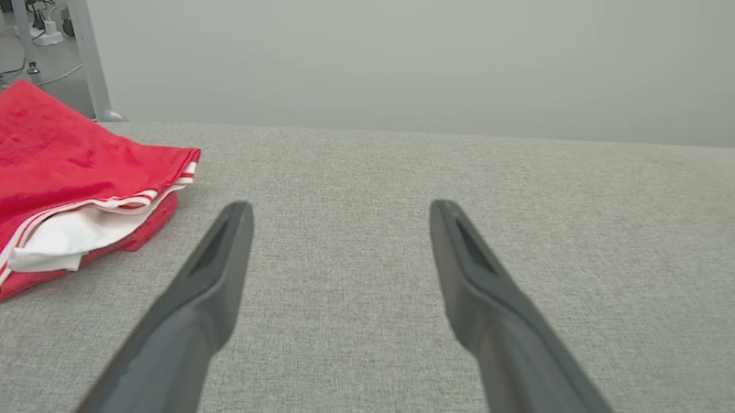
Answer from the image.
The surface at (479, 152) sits 43 centimetres from the camera.
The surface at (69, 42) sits 158 centimetres from the camera.
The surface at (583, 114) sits 71 centimetres from the camera.
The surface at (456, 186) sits 37 centimetres from the camera.
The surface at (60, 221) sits 24 centimetres from the camera.
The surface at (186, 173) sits 30 centimetres from the camera.
